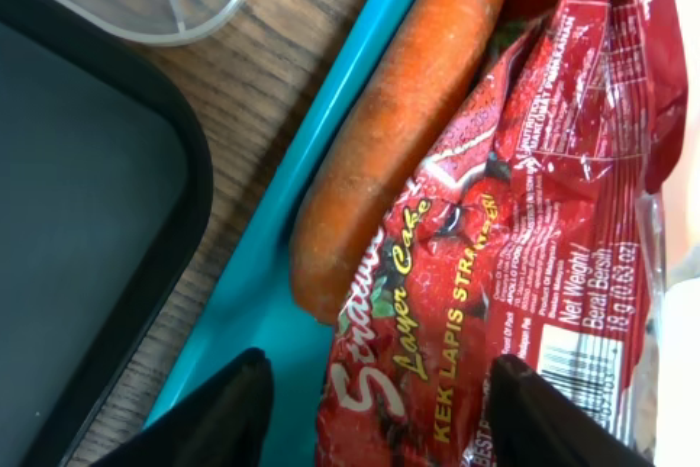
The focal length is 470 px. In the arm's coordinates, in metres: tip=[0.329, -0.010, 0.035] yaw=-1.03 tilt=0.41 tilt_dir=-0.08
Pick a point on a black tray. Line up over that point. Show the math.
Black tray: pixel (67, 179)
Where the gripper would land: (377, 374)
Gap right in the picture ≈ -0.068 m
Gap up in the picture ≈ 0.038 m
Picture right, in the arm's axes = (cos(yaw), sin(yaw)) = (cos(-1.03), sin(-1.03)) = (0.515, -0.857)
Picture up, in the arm's axes = (-sin(yaw), cos(yaw)) = (0.857, 0.515)
Move = gap right * picture right + gap up * picture up = -0.068 * (0.515, -0.857) + 0.038 * (0.857, 0.515) = (-0.002, 0.078) m
Target = tip + move = (0.329, -0.010) + (-0.002, 0.078) = (0.327, 0.068) m
Length of the move = sqrt((-0.002)^2 + 0.078^2) = 0.078 m
Lined up to begin with (within 0.02 m)? 0.078 >= 0.02, so no
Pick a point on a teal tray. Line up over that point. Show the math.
Teal tray: pixel (254, 316)
Where the gripper would land: (377, 374)
Gap right in the picture ≈ -0.025 m
Gap up in the picture ≈ 0.001 m
Picture right, in the arm's axes = (cos(yaw), sin(yaw)) = (cos(-1.03), sin(-1.03)) = (0.515, -0.857)
Picture up, in the arm's axes = (-sin(yaw), cos(yaw)) = (0.857, 0.515)
Move = gap right * picture right + gap up * picture up = -0.025 * (0.515, -0.857) + 0.001 * (0.857, 0.515) = (-0.012, 0.022) m
Target = tip + move = (0.329, -0.010) + (-0.012, 0.022) = (0.317, 0.012) m
Length of the move = sqrt((-0.012)^2 + 0.022^2) = 0.025 m
Lined up to begin with (within 0.02 m)? 0.025 >= 0.02, so no
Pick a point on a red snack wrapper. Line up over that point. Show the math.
Red snack wrapper: pixel (512, 266)
Where the gripper would land: (377, 374)
Gap right in the picture ≈ 0.034 m
Gap up in the picture ≈ 0.019 m
Picture right, in the arm's axes = (cos(yaw), sin(yaw)) = (cos(-1.03), sin(-1.03)) = (0.515, -0.857)
Picture up, in the arm's axes = (-sin(yaw), cos(yaw)) = (0.857, 0.515)
Move = gap right * picture right + gap up * picture up = 0.034 * (0.515, -0.857) + 0.019 * (0.857, 0.515) = (0.034, -0.019) m
Target = tip + move = (0.329, -0.010) + (0.034, -0.019) = (0.363, -0.029) m
Length of the move = sqrt(0.034^2 + (-0.019)^2) = 0.039 m
Lined up to begin with (within 0.02 m)? 0.039 >= 0.02, so no
